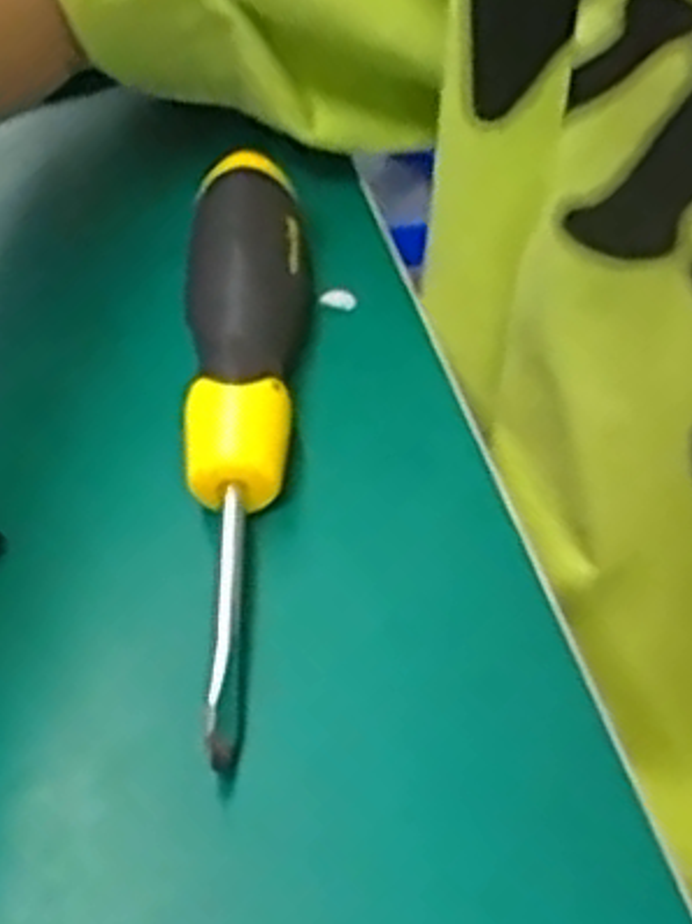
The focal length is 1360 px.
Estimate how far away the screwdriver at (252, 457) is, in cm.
32.9
